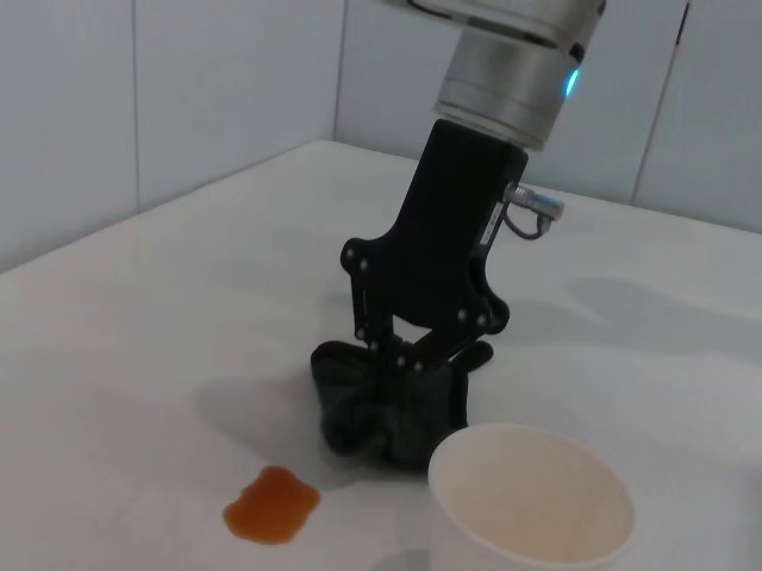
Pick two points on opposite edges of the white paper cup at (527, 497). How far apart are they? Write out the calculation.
Actual size ≈ 7.0 cm
Edges: (433, 497), (630, 497)
Size in the image = 630 − 433 = 197 px
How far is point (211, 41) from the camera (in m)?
0.683
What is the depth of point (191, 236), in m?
0.621
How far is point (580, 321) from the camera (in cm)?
56.6
